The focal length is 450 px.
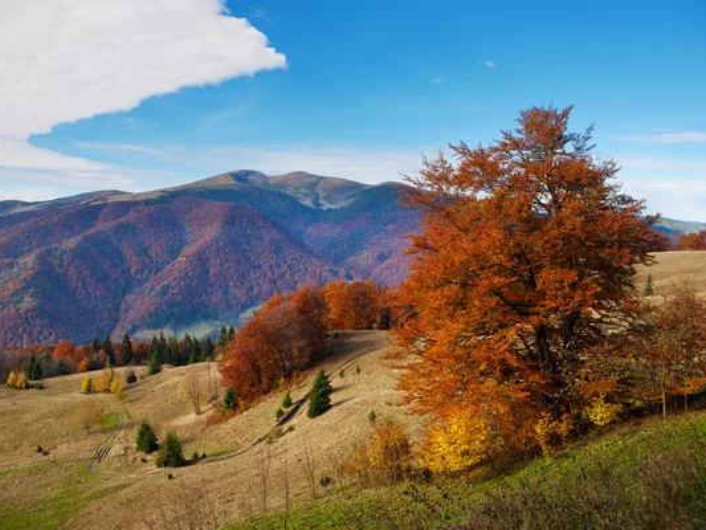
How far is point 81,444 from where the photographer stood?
52390mm

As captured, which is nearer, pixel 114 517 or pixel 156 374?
pixel 114 517

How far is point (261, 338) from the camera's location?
57165mm

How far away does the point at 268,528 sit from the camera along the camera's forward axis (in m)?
16.4

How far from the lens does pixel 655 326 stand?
15757mm

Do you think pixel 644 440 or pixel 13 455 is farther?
pixel 13 455

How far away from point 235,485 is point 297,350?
3040 cm

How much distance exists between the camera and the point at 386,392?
36.5 metres

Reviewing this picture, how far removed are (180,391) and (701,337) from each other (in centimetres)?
6088

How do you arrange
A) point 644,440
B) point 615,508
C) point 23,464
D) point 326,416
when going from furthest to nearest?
point 23,464
point 326,416
point 644,440
point 615,508

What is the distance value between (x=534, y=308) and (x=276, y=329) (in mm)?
46197

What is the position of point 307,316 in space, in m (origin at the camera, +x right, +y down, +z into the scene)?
(-6.22, 7.05, 62.39)

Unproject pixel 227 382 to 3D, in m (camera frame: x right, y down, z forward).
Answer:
(-15.73, 14.66, 56.38)

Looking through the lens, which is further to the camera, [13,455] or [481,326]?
[13,455]

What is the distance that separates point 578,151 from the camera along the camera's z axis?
56.5ft

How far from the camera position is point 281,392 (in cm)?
5263

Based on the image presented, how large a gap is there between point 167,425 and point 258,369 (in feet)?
43.0

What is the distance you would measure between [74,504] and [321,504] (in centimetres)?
2477

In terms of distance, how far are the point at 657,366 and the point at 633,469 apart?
7345 mm

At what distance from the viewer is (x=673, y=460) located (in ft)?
28.2

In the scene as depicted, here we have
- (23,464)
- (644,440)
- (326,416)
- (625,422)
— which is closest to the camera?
(644,440)

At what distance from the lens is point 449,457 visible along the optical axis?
15.8m

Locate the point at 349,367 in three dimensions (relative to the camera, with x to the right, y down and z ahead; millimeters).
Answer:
(-460, 11802, 51934)
